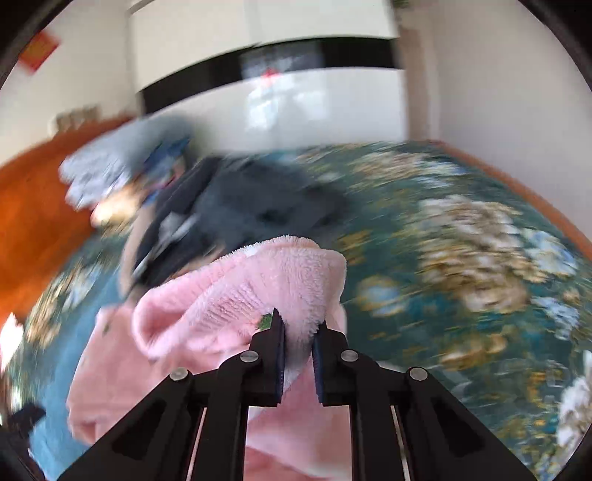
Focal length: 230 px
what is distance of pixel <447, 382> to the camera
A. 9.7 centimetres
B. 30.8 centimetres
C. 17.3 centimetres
C
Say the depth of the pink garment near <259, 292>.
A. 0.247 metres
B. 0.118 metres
B
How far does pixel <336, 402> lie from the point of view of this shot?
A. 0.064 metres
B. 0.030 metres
A
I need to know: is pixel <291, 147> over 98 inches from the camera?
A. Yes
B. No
B
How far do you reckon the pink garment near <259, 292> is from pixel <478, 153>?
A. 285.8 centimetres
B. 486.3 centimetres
A
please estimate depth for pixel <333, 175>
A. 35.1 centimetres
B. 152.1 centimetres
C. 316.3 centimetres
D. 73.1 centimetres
D
